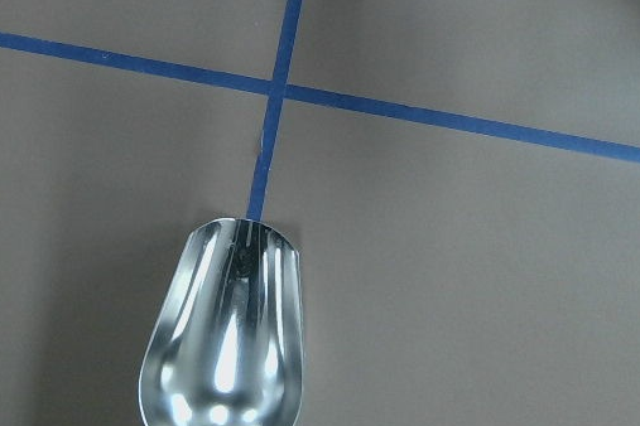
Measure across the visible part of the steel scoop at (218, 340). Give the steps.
Physical size ≈ 9.4 cm
Edges: (150, 340), (302, 340)
Size in pixels = 302 - 150 = 152 px
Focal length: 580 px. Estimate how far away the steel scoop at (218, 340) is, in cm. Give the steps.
Depth = focal length · physical size / size in pixels = 580 · 9.4 / 152 = 35.9 cm
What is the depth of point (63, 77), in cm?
39.2
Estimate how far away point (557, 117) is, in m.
0.39
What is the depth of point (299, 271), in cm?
38.0
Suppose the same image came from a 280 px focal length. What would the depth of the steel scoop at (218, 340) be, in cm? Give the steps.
Depth = focal length · physical size / size in pixels = 280 · 9.4 / 152 = 17.3 cm
